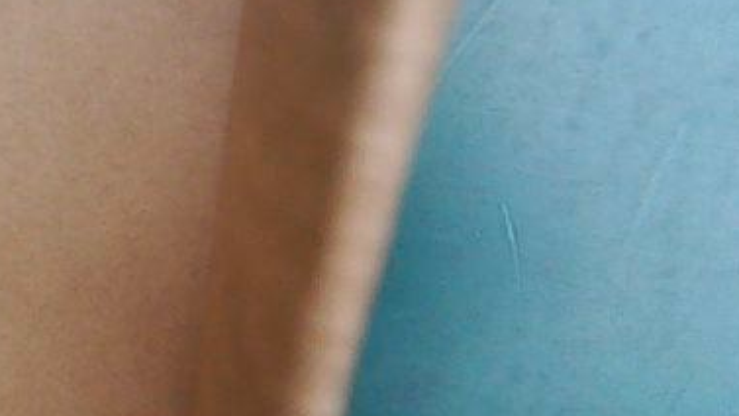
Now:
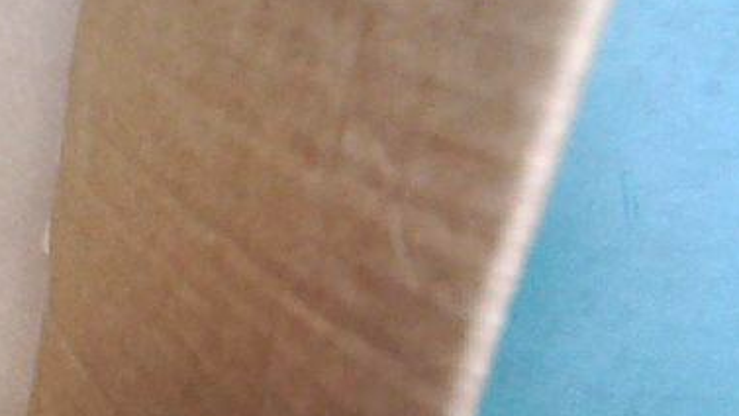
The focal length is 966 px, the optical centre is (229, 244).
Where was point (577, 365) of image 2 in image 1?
[478, 382]
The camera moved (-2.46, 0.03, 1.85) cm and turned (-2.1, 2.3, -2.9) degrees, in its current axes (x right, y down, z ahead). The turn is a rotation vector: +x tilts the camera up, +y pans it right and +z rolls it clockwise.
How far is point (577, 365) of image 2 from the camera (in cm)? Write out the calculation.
Match in image 1: (478, 382)
Lens distortion: small
Without the rotation = (478, 382) rotated by (2.1, -2.3, 2.9) degrees = (430, 356)
Shift in x = 430 - 577 = -147 px
Pixels from centre = 430 - 229 = 201 px
Depth = (focal length × move right - pixels from centre × move ahead) / shift = (966 × (-2.46) - 201 × 1.85) / (-147) = (-2376.36 - 371.85) / (-147) = -2748.21 / (-147) = 18.7 cm
